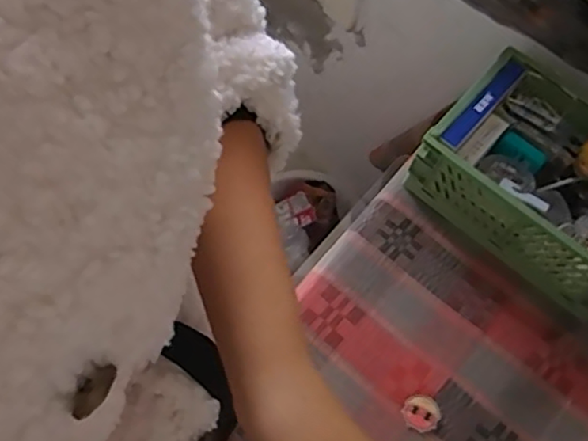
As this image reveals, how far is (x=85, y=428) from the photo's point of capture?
21.5cm

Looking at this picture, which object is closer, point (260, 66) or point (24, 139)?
point (24, 139)

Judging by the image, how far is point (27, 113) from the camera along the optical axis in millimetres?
157

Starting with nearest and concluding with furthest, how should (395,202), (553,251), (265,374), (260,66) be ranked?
(265,374), (260,66), (553,251), (395,202)

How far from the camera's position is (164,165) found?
7.80 inches

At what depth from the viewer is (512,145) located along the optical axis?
0.689 metres

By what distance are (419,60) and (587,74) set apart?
0.741ft

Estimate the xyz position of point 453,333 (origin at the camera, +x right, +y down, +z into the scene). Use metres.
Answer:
(0.168, 0.121, 0.665)

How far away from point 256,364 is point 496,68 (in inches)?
21.69

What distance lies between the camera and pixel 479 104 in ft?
2.206

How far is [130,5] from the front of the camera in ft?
0.589

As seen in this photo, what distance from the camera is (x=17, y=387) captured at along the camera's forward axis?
0.595 ft

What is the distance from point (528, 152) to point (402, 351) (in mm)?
255

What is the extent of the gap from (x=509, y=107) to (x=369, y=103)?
0.302 metres

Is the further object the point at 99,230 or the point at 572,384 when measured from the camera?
the point at 572,384

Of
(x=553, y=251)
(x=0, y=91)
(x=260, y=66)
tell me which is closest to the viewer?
(x=0, y=91)

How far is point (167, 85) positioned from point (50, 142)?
4.6 centimetres

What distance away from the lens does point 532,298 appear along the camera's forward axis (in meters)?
0.685

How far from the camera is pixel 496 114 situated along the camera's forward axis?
2.306 feet

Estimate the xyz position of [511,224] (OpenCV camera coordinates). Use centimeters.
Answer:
(22.4, 0.4, 65.3)

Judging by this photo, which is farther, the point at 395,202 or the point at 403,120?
the point at 403,120

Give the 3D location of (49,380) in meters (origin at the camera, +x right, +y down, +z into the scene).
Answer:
(-0.076, 0.050, 0.187)

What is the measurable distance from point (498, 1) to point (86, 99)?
0.634 meters
